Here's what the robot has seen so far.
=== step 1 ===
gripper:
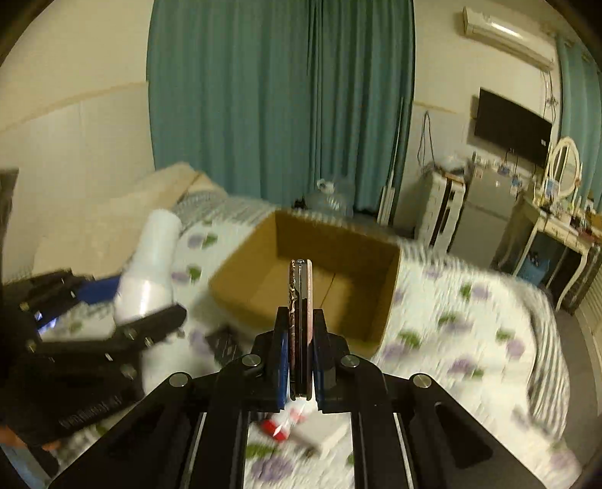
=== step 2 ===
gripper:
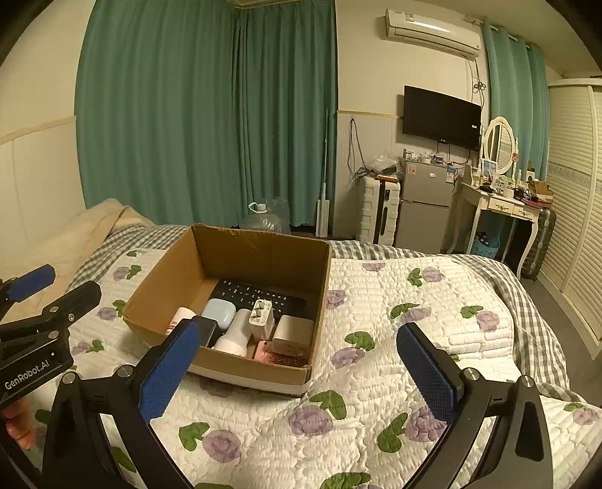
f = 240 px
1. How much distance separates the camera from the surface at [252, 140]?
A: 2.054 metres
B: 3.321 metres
A: 2.054 metres
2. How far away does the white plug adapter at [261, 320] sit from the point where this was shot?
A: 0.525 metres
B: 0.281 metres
B: 0.281 metres
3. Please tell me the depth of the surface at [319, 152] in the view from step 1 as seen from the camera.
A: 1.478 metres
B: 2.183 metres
B: 2.183 metres
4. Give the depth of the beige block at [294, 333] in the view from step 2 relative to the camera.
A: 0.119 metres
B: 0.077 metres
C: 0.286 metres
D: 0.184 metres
C: 0.286 metres
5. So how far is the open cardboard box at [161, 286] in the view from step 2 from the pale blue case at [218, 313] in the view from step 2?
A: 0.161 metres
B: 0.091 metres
B: 0.091 metres
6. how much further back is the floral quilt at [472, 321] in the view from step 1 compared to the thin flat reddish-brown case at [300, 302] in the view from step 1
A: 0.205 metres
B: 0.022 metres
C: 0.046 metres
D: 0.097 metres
A: 0.205 metres
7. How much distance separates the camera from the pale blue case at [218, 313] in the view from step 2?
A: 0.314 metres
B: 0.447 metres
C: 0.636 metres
A: 0.314 metres
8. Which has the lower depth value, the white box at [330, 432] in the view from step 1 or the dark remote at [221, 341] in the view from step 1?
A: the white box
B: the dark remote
A: the white box
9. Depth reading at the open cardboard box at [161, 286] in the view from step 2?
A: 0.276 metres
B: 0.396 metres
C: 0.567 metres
A: 0.276 metres
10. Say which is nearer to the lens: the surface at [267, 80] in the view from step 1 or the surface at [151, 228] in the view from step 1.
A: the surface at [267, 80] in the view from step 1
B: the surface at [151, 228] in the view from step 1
B: the surface at [151, 228] in the view from step 1
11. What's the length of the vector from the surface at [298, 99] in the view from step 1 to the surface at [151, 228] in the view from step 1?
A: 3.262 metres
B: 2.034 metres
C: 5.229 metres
B: 2.034 metres
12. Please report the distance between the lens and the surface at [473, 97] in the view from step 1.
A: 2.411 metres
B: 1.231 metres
B: 1.231 metres
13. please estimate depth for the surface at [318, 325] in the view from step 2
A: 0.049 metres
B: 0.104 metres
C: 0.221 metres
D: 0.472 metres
C: 0.221 metres
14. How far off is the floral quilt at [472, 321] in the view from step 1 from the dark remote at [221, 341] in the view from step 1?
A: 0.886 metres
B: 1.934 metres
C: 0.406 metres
C: 0.406 metres
